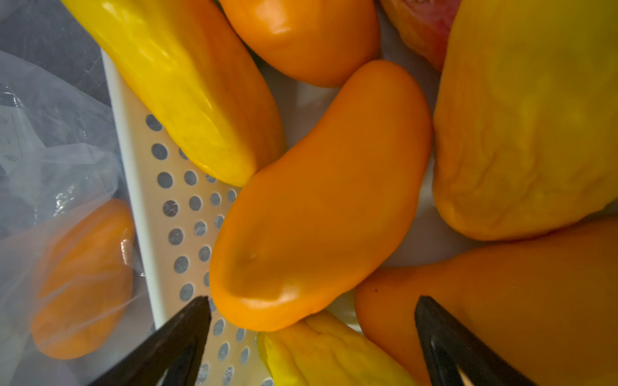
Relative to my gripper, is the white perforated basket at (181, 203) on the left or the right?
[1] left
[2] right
1

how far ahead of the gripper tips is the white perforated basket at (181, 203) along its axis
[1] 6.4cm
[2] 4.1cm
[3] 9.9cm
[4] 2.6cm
2

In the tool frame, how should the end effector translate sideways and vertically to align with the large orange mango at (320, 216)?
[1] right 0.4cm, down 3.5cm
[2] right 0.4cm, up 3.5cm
2

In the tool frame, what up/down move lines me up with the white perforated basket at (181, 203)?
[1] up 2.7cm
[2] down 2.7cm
1

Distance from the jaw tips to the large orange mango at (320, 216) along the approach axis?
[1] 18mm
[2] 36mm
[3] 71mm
1

